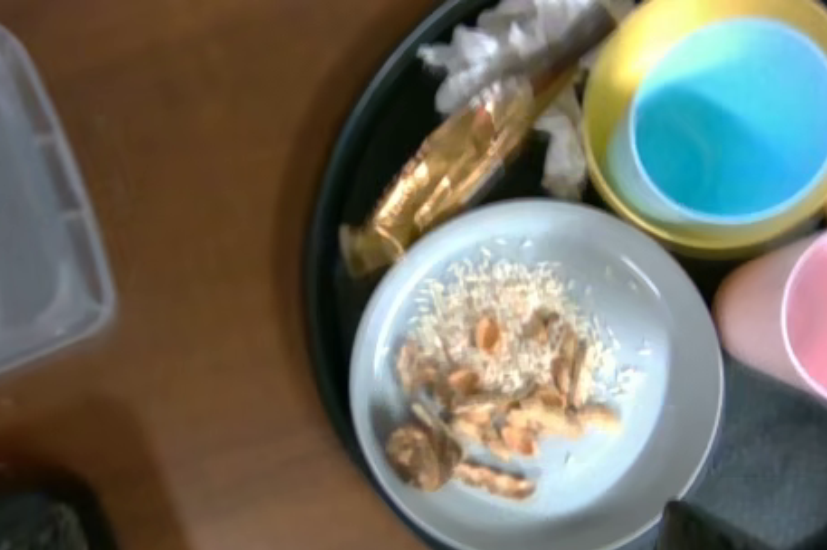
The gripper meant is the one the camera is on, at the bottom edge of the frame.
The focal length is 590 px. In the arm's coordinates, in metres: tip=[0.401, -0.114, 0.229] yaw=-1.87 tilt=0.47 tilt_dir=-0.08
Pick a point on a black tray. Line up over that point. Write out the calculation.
Black tray: pixel (822, 482)
Going straight down, the gripper lands at: (419, 392)
Gap right in the image ~ 0.211 m
Gap up in the image ~ -0.045 m
Image right, in the arm's axes = (cos(yaw), sin(yaw)) = (cos(-1.87), sin(-1.87)) = (-0.295, -0.956)
Image up, in the arm's axes = (-sin(yaw), cos(yaw)) = (0.956, -0.295)
Move = gap right * image right + gap up * image up = 0.211 * (-0.295, -0.956) + (-0.045) * (0.956, -0.295) = (-0.105, -0.188) m
Goal = tip + move = (0.401, -0.114) + (-0.105, -0.188) = (0.296, -0.302) m
Distance to move = sqrt((-0.105)**2 + (-0.188)**2) = 0.215 m
Lined up before moving (within 0.02 m)? 0.215 >= 0.02, so no
